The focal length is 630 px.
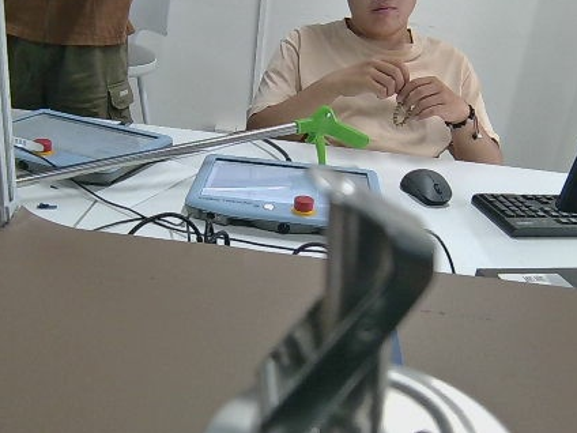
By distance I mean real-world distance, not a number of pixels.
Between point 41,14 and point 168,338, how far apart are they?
4.037 feet

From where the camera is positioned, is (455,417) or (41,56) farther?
(41,56)

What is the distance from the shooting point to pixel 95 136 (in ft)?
3.653

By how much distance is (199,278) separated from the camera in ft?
1.883

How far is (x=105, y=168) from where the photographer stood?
0.960 m

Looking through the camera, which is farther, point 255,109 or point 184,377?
point 255,109

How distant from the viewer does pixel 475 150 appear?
4.446 ft

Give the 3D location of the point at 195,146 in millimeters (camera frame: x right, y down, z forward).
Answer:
(-155, -116, 1044)

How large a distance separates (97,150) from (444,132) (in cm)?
74.8

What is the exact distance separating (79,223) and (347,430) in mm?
758

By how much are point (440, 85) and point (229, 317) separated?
2.772ft

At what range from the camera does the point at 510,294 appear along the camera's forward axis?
24.11 inches

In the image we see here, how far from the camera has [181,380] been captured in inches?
17.54

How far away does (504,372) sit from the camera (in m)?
0.498

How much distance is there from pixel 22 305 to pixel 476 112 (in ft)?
3.952

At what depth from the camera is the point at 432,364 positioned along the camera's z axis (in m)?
0.496

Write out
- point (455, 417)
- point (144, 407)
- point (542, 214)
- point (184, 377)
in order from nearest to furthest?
1. point (455, 417)
2. point (144, 407)
3. point (184, 377)
4. point (542, 214)

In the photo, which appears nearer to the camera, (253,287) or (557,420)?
(557,420)

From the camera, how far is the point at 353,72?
50.48 inches

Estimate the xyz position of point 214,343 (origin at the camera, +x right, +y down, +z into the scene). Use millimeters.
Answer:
(-58, 99, 488)

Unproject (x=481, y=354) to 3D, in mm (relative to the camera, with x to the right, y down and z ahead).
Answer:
(157, 113, 515)

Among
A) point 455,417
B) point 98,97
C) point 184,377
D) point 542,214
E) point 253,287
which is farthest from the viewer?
point 98,97

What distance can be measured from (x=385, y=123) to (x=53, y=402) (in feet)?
3.561
